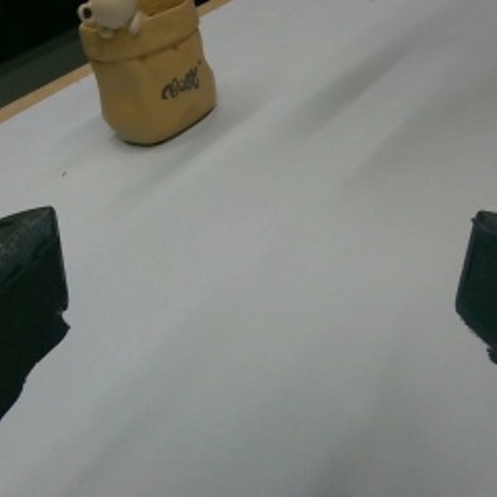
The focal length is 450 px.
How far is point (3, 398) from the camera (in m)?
0.07
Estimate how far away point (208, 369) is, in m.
0.17
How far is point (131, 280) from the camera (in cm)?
21.8
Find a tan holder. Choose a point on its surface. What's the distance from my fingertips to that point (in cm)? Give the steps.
Where the fingertips would meet: pixel (270, 274), depth ≈ 11.2 cm
Tan holder: pixel (154, 77), depth ≈ 28.3 cm
Forward = object depth − fingertip depth = 28.3 − 11.2 = 17.1 cm
Right of the fingertips ≈ -5.7 cm
Down from the fingertips ≈ -11.4 cm
Total distance = √(forward² + right² + down²) = √(17.1² + (-5.7)² + (-11.4)²) = 21.3 cm
